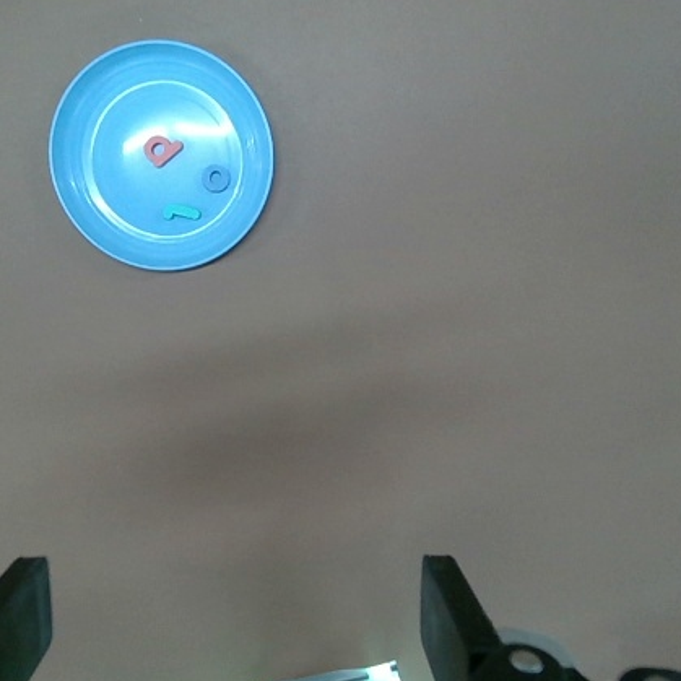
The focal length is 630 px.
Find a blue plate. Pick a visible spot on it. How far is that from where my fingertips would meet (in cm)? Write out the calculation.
Where the fingertips would meet: pixel (238, 568), depth ≈ 16.4 cm
Blue plate: pixel (160, 137), depth ≈ 56.9 cm
Forward = object depth − fingertip depth = 56.9 − 16.4 = 40.5 cm
Right of the fingertips ≈ -9.7 cm
Down from the fingertips ≈ -23.7 cm
Total distance = √(forward² + right² + down²) = √(40.5² + (-9.7)² + (-23.7)²) = 47.9 cm
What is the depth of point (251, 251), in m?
0.600
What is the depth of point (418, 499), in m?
0.658
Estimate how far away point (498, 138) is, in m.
0.588
